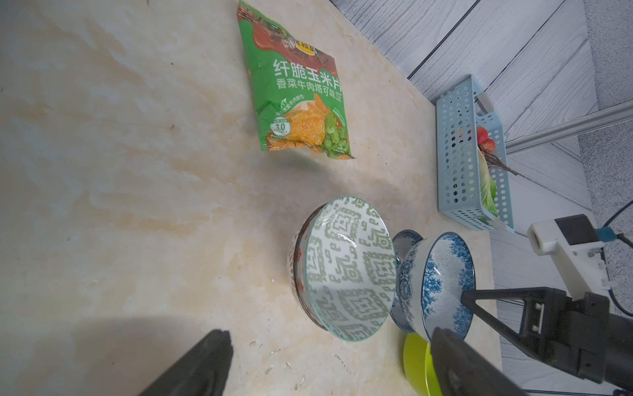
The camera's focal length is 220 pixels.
Q: How far ahead of the fingertips is the latticed bowl near <297, 275>, measured along the gripper's pointing direction?
a. 7.2cm
b. 2.2cm
c. 4.8cm
d. 3.2cm
A: a
Q: Q: lateral offset of the latticed bowl near <297, 275> from the end effector's fingertips.
A: 1.9cm to the left
